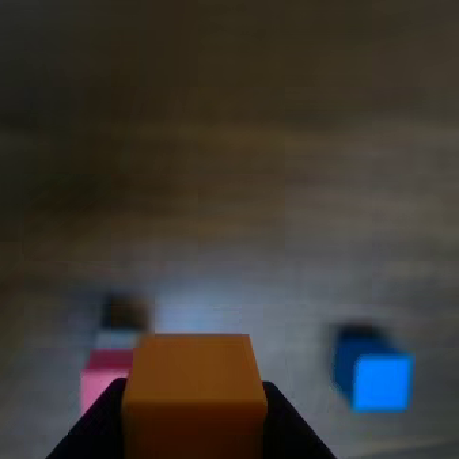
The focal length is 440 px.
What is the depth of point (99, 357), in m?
0.191
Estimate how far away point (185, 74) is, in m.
0.205
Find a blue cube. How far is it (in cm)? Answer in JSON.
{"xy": [371, 367], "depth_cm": 20.2}
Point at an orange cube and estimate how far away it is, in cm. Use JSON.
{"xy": [193, 398], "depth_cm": 8.4}
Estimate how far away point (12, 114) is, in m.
0.203
